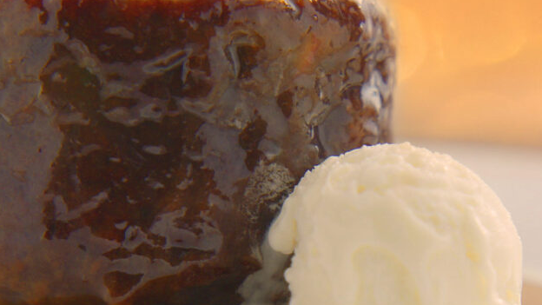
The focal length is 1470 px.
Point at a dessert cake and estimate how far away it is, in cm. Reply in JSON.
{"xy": [124, 140], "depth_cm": 23.1}
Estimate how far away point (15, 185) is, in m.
0.232
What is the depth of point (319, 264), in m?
0.223
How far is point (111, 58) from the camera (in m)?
0.231
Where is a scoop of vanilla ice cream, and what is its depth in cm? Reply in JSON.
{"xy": [398, 248], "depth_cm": 22.0}
